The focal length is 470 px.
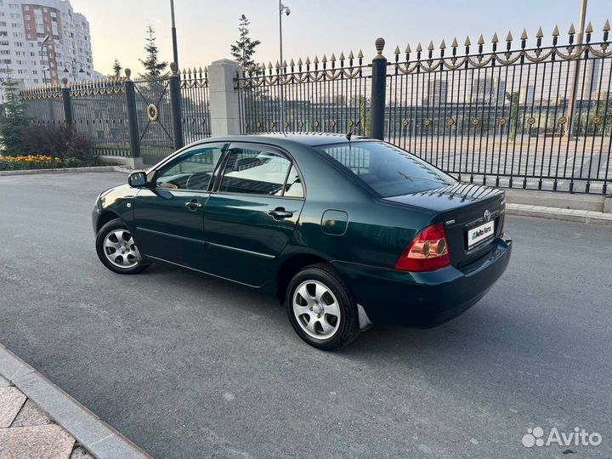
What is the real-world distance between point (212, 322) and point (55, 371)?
1.24m

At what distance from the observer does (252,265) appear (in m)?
3.86

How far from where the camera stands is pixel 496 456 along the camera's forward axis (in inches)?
95.3

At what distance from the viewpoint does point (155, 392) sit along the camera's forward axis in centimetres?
303

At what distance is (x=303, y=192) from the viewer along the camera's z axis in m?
3.56

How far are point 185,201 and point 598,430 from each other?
3523 millimetres

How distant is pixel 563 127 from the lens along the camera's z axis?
848 cm

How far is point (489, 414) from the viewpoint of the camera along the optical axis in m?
2.76

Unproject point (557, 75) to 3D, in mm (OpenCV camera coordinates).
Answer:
(4797, -2946, 8898)

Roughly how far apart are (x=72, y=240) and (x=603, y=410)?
21.8 feet

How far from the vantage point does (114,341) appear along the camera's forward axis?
373 cm

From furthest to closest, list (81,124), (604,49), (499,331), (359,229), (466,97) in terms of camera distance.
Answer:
(81,124), (466,97), (604,49), (499,331), (359,229)

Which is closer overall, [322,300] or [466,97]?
[322,300]

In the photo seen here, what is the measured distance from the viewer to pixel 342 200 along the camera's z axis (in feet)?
11.0

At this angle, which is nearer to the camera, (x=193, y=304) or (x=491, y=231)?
(x=491, y=231)

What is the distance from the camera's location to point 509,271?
525 cm

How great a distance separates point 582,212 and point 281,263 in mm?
6723

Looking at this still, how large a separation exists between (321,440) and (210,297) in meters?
2.38

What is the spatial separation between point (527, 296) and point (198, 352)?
3147mm

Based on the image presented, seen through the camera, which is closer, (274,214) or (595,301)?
(274,214)

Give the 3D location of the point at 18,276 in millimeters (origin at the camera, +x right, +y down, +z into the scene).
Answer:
(-3273, 537, 5301)

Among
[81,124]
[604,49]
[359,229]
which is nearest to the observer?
[359,229]

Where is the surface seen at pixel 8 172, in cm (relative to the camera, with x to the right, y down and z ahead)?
(-1005, -191, 1572)
